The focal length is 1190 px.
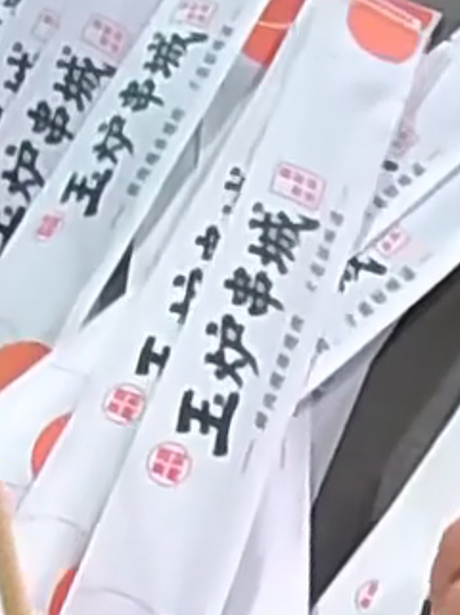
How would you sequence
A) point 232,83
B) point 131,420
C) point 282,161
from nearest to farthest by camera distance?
point 131,420 → point 282,161 → point 232,83

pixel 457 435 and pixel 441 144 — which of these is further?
pixel 441 144

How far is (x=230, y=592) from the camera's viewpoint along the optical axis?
14.75 inches

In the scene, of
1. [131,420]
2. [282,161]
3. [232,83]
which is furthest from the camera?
[232,83]

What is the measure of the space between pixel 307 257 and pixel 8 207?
0.115 m

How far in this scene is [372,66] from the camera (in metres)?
0.442

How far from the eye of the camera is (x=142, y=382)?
0.384 metres

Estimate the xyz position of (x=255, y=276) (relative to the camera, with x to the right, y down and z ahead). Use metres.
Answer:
(0.009, -0.010, 0.400)

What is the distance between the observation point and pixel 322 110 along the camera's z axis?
431 millimetres

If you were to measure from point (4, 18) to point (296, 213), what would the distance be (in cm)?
14.9

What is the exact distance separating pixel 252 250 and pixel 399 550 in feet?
0.352

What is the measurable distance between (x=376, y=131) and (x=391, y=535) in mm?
146

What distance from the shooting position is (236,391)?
0.385 m

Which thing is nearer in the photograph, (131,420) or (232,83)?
(131,420)

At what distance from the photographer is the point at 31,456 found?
37.9 centimetres

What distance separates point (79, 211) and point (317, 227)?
0.291 feet

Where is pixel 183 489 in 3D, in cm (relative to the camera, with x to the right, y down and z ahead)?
(-1.4, 5.5, 37.3)

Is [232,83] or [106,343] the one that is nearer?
[106,343]

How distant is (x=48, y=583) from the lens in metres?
0.358

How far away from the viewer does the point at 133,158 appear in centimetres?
44.4

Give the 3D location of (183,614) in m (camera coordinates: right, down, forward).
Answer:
(-0.013, 0.088, 0.362)

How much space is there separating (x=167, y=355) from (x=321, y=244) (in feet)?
0.221

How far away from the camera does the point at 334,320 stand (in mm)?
407
